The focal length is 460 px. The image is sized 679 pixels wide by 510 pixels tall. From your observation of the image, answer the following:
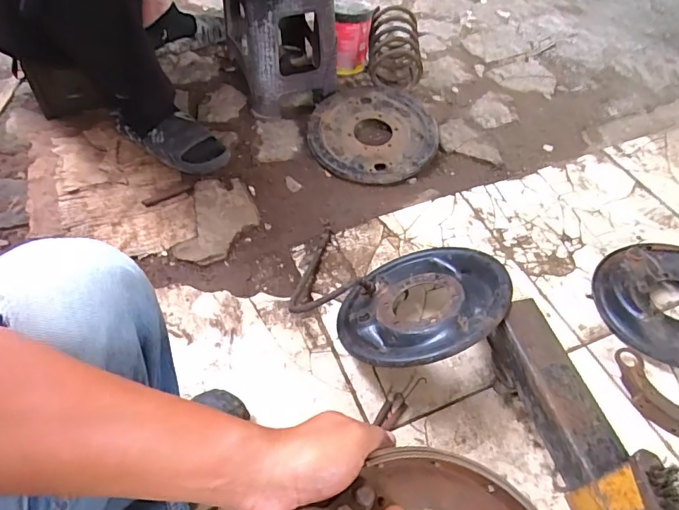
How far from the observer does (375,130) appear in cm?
112.4

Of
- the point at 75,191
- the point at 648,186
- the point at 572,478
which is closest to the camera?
the point at 572,478

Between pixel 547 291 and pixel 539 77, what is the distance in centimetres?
74.5

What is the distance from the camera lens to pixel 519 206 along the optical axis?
987 mm

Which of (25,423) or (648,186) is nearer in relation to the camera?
(25,423)

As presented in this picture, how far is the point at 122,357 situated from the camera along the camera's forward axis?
0.326m

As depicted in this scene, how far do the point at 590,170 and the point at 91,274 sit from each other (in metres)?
1.068

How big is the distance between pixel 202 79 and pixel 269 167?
375mm

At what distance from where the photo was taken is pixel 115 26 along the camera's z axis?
2.497 feet

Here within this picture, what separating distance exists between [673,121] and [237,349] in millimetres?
1173

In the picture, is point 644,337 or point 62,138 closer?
point 644,337

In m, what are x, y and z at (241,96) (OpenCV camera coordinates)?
(-0.257, -0.419, 1.219)

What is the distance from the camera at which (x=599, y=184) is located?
103.1 centimetres

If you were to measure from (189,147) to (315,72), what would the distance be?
14.00 inches

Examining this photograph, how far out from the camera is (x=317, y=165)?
42.12 inches

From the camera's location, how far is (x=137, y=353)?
34.2 cm

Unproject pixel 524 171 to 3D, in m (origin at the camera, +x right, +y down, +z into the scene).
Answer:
(0.419, -0.189, 1.049)

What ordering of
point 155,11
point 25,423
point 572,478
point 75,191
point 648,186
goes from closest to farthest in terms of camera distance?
point 25,423, point 572,478, point 75,191, point 648,186, point 155,11

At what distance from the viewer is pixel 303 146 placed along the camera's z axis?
3.634 ft

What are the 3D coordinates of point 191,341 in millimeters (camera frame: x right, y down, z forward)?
(-250, 146, 781)

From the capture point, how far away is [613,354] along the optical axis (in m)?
0.767

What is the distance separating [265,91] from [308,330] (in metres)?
0.613

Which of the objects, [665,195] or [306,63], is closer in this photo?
[665,195]
